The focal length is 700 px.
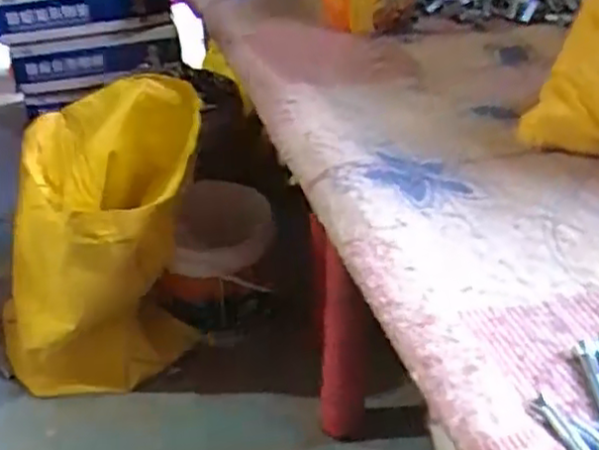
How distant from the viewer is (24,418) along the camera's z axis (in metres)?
1.02

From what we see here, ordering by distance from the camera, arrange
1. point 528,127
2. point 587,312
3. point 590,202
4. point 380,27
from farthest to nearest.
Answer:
point 380,27 > point 528,127 > point 590,202 > point 587,312

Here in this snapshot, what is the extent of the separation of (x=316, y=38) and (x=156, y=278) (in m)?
0.41

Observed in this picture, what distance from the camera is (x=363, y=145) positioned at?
0.61 metres

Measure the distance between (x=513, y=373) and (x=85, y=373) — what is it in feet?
2.55

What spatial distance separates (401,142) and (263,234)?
497 millimetres

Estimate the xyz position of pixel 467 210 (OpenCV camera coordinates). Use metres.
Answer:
(0.130, -0.011, 0.540)

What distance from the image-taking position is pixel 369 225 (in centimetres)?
50.2

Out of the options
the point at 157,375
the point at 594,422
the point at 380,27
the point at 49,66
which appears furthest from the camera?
the point at 49,66

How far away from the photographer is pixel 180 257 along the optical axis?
3.457ft

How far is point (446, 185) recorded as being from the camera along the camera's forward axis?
0.57m

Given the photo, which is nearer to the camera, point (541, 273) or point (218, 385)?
point (541, 273)

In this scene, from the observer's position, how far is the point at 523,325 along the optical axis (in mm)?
424

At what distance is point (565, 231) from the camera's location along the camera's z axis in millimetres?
511

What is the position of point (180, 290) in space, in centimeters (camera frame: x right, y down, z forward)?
(-17.9, 9.9, 105.3)

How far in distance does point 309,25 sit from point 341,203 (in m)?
0.42

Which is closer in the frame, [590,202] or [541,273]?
[541,273]

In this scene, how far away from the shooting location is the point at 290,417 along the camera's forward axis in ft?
3.47

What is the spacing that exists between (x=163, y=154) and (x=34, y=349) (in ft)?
1.13

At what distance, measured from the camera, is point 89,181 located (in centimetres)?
99.3

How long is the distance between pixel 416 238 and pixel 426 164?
11.3 cm

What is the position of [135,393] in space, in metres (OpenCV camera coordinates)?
(-0.244, 0.251, 1.036)
